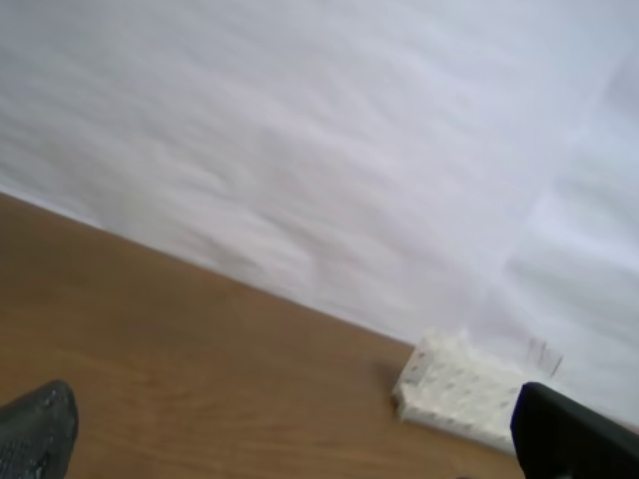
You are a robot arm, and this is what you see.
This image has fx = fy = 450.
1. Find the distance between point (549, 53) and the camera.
Approximately 577 millimeters.
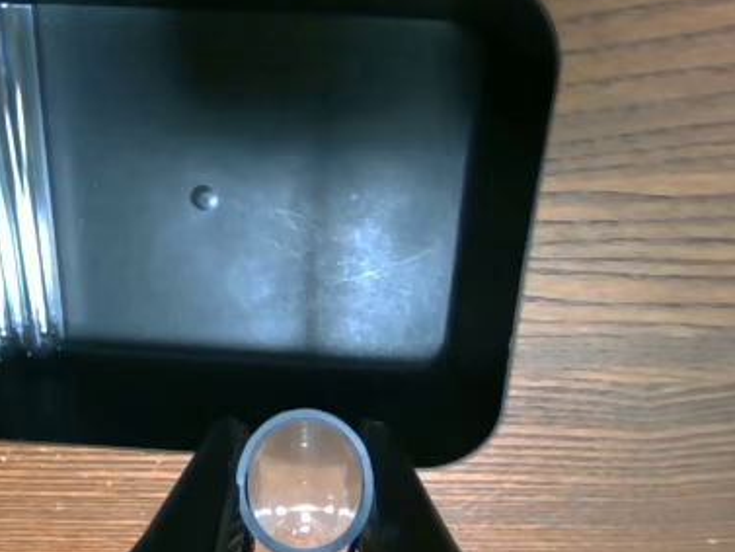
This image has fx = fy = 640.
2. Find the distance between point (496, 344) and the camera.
Approximately 189 millimeters.
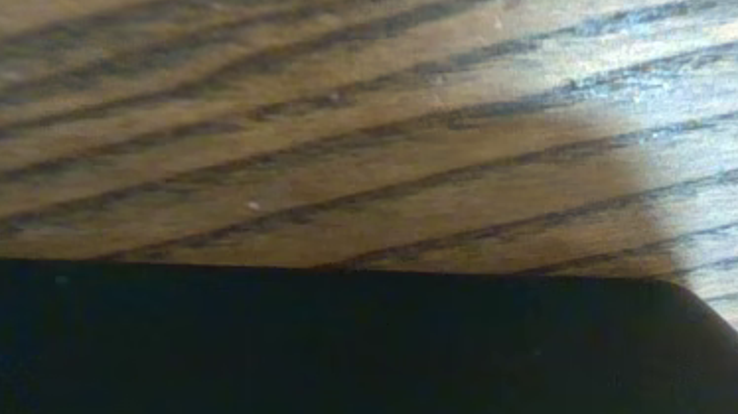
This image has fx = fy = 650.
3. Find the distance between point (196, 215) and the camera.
Approximately 90 millimeters.
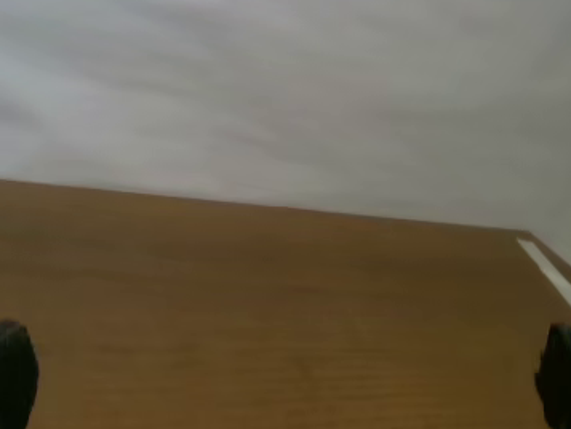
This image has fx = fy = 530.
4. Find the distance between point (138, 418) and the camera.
Approximately 338 millimeters.
